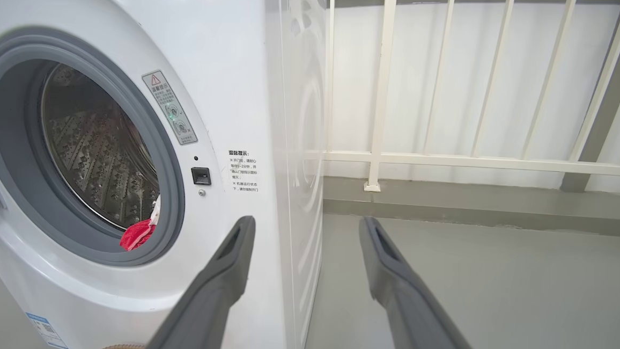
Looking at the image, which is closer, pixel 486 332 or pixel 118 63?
pixel 118 63

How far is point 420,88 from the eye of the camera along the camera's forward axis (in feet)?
3.972

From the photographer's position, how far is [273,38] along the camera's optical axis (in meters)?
0.265

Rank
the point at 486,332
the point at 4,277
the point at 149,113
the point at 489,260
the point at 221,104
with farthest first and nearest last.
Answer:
the point at 489,260 > the point at 486,332 > the point at 4,277 > the point at 149,113 > the point at 221,104

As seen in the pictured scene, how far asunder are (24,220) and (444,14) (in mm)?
1435

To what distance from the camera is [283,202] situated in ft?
1.088

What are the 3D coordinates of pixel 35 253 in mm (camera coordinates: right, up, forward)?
(-518, -146, 438)

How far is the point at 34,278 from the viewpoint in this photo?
44.5cm

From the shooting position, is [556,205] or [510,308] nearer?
[510,308]

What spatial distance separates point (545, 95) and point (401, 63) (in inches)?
22.94

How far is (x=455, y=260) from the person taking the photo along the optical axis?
0.919m

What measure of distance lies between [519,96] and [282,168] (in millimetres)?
1273

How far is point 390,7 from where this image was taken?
1.041 meters

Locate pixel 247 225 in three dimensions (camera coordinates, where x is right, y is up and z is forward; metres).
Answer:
(-0.024, -0.019, 0.098)

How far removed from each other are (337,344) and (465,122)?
1.088 m

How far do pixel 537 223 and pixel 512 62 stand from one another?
0.668 m

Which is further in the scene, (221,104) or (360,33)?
(360,33)

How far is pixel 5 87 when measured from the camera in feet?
1.127

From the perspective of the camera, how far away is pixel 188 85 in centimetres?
27.1

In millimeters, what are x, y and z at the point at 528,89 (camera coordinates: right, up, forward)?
(903, 352, 1132)

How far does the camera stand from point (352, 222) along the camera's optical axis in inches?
45.85

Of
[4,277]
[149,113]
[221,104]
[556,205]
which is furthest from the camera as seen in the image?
[556,205]

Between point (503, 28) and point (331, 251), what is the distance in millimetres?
1066
